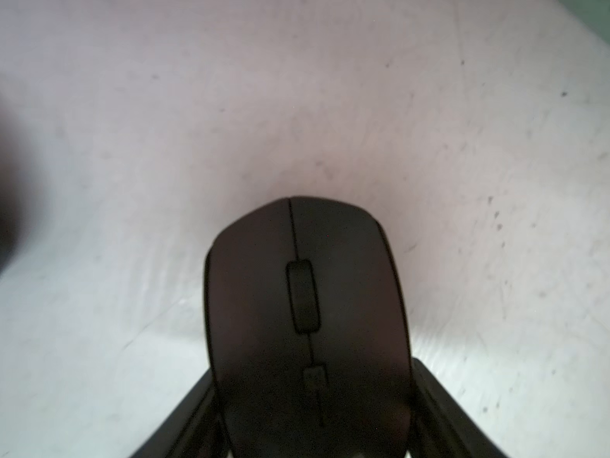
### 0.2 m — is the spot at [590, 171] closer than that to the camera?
Yes

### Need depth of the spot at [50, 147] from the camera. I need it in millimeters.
Approximately 89 mm

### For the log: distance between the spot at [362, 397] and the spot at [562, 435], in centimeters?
Approximately 13.2 cm

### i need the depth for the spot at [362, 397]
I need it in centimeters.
Approximately 7.2 cm

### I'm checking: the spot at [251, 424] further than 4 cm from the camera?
Yes

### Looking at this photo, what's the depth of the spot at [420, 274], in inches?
Approximately 4.0 in

